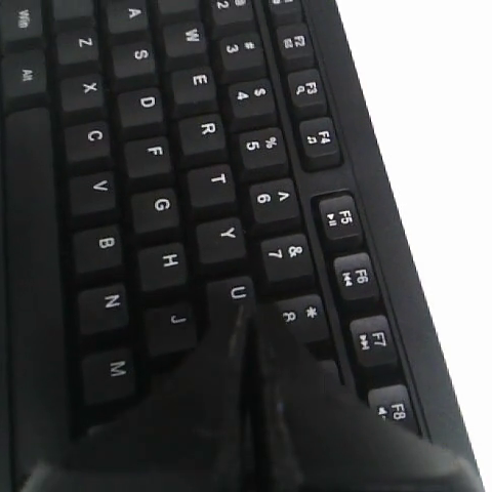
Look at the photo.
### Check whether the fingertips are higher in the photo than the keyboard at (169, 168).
no

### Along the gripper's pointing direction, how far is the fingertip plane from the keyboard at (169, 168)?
6.1 centimetres

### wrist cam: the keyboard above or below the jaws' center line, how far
up: 3.3 centimetres

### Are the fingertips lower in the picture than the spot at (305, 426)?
no

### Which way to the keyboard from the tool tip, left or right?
left

